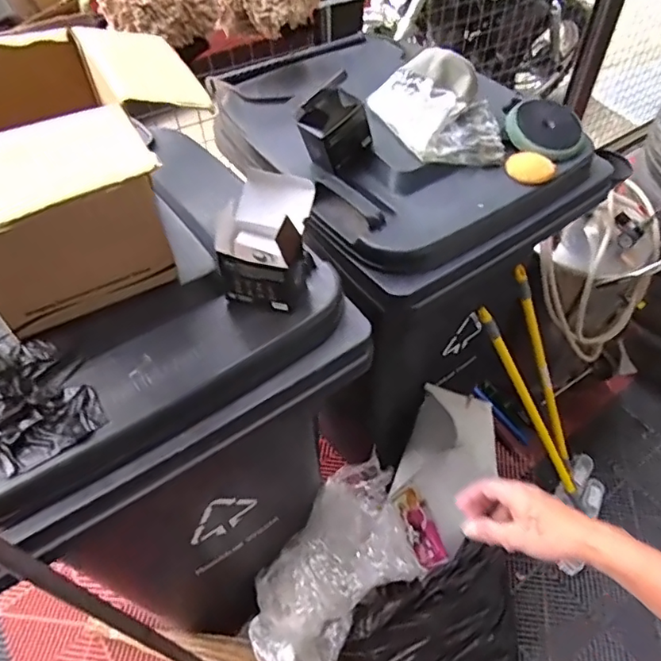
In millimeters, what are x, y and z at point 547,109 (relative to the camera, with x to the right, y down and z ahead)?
(398, -406, 969)

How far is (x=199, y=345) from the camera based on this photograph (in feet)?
2.290

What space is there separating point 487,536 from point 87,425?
448mm

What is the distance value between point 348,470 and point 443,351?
348 millimetres

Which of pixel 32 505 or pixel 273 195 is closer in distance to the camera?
pixel 32 505

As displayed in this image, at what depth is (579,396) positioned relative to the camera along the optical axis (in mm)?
1731

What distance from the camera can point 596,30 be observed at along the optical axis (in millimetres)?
2203

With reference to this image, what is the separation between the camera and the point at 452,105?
0.932m

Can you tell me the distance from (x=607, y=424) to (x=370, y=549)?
103.7 centimetres

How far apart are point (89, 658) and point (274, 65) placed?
59.53 inches

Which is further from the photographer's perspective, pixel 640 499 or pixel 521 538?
pixel 640 499

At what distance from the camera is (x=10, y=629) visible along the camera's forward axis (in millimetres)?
1506

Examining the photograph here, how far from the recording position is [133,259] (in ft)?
2.214

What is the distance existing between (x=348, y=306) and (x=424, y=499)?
0.652 meters

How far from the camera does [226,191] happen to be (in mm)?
909

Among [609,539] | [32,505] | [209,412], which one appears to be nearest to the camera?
[609,539]

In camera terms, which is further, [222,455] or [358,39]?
[358,39]

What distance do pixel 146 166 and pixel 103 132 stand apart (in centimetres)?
6.1

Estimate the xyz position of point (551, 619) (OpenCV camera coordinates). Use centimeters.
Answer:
(56.8, 73.9, 137.0)

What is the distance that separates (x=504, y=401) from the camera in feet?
5.738

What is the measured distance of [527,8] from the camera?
73.85 inches

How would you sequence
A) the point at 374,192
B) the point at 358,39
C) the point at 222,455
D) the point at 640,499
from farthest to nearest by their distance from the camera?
the point at 640,499 > the point at 358,39 > the point at 222,455 > the point at 374,192

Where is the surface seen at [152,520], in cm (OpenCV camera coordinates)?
(-33.3, 35.8, 106.4)
